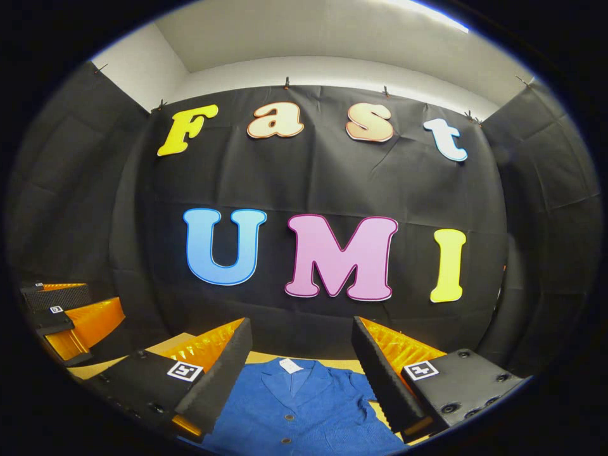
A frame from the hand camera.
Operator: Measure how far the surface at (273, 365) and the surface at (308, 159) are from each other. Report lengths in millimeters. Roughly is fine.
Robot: 903 millimetres.
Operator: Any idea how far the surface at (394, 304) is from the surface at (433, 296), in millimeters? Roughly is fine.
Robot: 167 millimetres.
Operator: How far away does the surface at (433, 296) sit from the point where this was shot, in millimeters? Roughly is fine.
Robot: 611 millimetres.
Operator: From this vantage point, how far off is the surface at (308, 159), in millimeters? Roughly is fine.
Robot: 736 millimetres.
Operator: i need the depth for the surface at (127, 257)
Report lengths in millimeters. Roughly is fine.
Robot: 627 millimetres.
